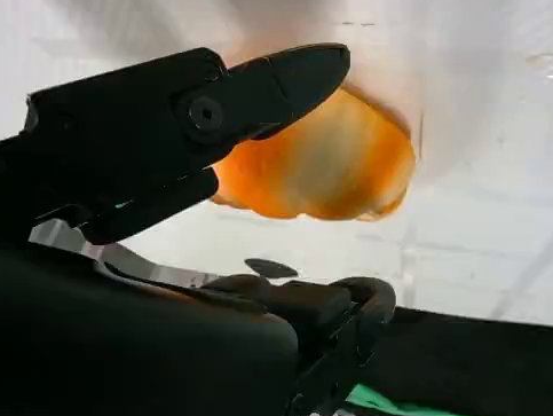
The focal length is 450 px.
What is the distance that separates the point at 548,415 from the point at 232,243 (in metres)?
0.583

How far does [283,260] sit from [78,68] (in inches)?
10.72

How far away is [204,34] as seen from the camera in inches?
6.60

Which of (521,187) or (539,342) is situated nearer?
(521,187)

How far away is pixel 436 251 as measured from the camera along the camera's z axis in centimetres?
31.0

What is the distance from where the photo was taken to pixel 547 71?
0.138m

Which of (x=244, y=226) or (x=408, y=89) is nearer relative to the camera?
(x=408, y=89)

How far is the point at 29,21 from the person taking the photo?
0.190 metres

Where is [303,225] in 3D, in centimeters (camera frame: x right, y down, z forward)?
(2.1, 1.3, 33.3)

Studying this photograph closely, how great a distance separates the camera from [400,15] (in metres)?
0.135

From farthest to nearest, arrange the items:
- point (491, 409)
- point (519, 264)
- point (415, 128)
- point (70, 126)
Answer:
point (491, 409)
point (519, 264)
point (415, 128)
point (70, 126)

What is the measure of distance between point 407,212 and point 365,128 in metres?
0.114

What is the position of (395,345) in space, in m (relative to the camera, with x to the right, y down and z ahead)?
(0.217, 0.251, 0.801)

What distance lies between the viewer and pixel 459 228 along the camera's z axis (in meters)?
0.266

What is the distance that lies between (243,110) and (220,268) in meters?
0.470

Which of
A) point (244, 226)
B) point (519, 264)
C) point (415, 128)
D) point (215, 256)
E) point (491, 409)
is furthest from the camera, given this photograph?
point (491, 409)

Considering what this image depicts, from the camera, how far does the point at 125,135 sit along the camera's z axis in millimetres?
77

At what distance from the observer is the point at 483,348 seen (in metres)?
0.733

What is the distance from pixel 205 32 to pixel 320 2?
48 millimetres

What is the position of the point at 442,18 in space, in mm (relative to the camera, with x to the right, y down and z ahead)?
(50, -57, 132)

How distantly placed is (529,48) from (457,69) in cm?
2.3

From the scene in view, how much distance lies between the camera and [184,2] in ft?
0.510

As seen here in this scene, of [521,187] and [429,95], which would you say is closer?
[429,95]
